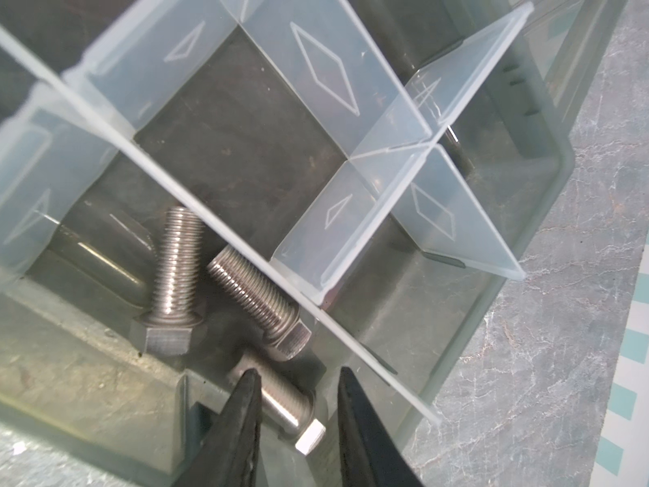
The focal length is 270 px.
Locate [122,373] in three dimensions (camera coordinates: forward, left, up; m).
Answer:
(0.109, 0.085, -0.051)

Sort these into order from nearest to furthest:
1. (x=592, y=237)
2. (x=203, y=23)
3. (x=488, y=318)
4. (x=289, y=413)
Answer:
(x=203, y=23)
(x=289, y=413)
(x=488, y=318)
(x=592, y=237)

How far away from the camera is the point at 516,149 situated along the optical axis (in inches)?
6.00

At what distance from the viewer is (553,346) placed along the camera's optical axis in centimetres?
25.4

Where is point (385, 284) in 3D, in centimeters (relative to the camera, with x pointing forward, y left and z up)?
(16.0, -3.4, -2.2)

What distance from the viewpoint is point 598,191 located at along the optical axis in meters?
0.253

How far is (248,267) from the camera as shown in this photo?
10.9 cm

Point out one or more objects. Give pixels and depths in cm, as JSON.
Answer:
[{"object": "silver screw", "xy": [283, 405], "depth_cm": 12.3}]

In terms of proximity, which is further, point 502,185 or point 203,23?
point 502,185

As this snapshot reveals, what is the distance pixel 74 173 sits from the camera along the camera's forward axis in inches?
2.77

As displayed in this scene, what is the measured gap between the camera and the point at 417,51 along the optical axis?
0.464 ft

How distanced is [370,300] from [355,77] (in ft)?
0.350

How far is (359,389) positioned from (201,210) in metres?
0.062

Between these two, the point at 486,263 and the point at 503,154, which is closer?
the point at 486,263

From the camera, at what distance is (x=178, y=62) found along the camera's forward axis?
0.269 ft

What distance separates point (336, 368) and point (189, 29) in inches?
5.95

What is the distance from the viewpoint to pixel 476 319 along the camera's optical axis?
0.417ft

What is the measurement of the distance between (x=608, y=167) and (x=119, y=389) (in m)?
0.378
